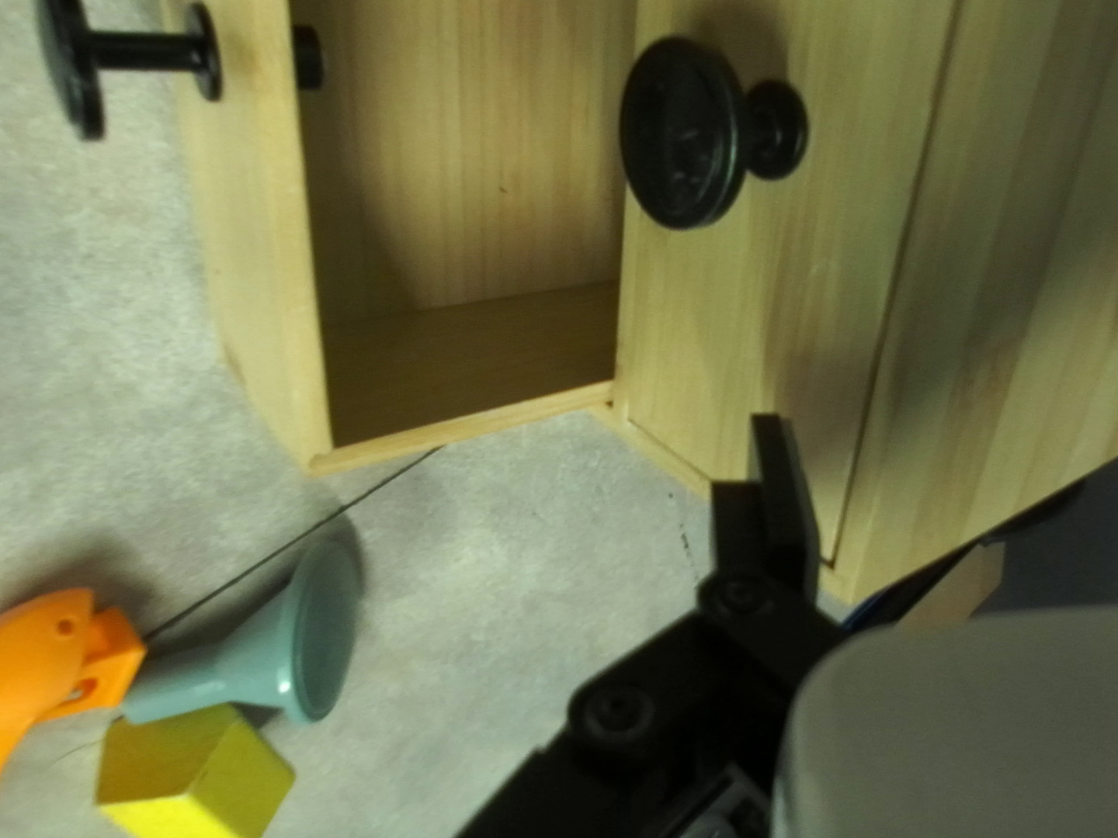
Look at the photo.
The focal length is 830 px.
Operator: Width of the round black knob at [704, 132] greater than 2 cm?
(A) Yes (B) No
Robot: (A) Yes
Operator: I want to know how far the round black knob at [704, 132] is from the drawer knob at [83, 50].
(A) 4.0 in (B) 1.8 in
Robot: (A) 4.0 in
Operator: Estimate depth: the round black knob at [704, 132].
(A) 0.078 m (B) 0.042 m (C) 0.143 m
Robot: (C) 0.143 m
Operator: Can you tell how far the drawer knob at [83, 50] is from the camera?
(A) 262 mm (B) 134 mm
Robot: (B) 134 mm
